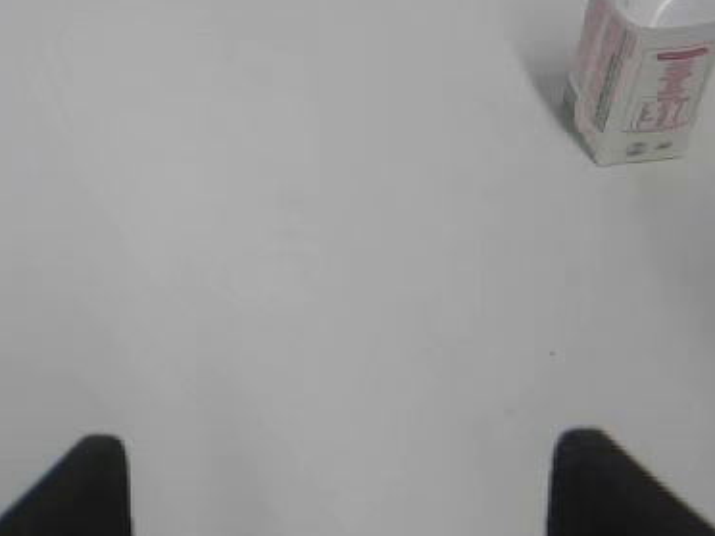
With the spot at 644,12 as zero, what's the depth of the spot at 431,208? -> about 65 mm
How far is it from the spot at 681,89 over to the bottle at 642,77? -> about 25 mm
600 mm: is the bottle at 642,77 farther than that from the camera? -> no
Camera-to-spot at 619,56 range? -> about 431 mm
